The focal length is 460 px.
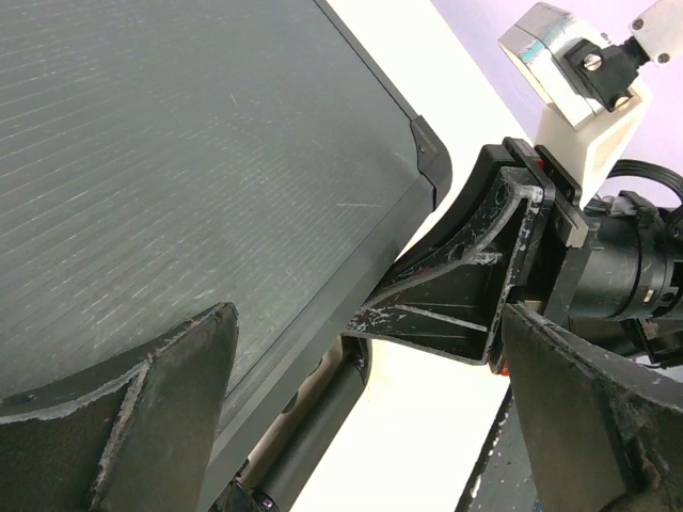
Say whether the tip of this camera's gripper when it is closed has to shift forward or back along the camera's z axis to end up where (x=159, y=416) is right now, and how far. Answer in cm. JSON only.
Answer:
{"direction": "back", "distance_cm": 5.2}

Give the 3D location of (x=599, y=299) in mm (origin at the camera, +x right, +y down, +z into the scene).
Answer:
(116, 19, 200)

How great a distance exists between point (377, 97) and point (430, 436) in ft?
0.73

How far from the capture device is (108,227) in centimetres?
14.6

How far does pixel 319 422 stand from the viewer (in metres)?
0.25

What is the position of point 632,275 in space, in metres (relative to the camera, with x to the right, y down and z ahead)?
(0.128, 0.009, 0.194)

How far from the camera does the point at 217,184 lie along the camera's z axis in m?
0.17

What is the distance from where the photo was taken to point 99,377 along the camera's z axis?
0.295 feet

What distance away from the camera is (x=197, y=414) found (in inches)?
4.65

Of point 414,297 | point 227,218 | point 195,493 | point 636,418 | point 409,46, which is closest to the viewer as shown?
point 636,418

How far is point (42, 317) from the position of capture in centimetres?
12.7

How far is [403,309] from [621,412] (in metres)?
0.15

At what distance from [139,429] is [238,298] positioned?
74 millimetres

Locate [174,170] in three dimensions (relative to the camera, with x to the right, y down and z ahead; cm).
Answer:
(-5.9, -3.0, 16.6)

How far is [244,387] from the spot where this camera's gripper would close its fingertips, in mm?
45

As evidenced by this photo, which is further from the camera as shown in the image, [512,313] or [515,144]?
[515,144]

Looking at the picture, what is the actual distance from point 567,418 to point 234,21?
0.688 ft

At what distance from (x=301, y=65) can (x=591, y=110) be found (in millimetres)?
135

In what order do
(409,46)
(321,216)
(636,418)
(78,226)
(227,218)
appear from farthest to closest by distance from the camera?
(409,46) → (321,216) → (227,218) → (78,226) → (636,418)

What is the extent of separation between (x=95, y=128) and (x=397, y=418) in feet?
0.79

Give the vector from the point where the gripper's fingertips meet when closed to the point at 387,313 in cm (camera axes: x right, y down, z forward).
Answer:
(1.5, 0.9, 8.1)

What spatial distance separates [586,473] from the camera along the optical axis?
89mm

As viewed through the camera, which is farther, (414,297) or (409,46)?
(409,46)

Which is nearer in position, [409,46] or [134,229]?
[134,229]

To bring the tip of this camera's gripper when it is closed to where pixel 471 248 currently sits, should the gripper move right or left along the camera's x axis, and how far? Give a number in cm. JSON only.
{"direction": "right", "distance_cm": 4.8}

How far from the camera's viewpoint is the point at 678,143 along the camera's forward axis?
59.9cm

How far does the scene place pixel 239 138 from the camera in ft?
0.62
